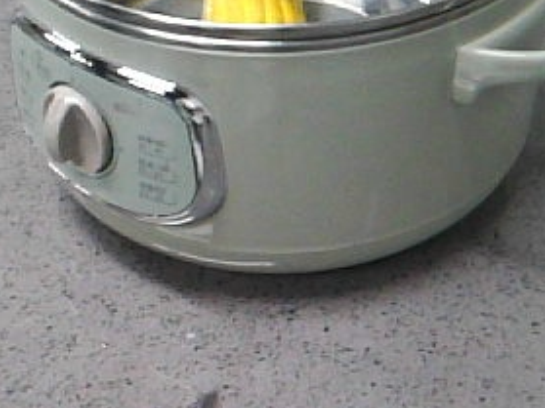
How far back is the point at <491, 323> relative to the point at <368, 38>, as seen by the camera?
Answer: 81mm
Distance, the point at <40, 330> to the point at <368, 38>?
Answer: 193mm
What is the distance between the camera and the point at <104, 274>?
Answer: 445mm
Camera distance of the point at <313, 291>?
Answer: 437mm
What's the camera depth reading for the point at <40, 330>?
Answer: 420mm
From the camera, how far is the point at <376, 246>?
Answer: 414mm
Estimate the distance that separates the point at <104, 274> and the point at <313, 291>.
Answer: 98mm
Estimate how far from the lens the point at <49, 120> is.
Answer: 400mm
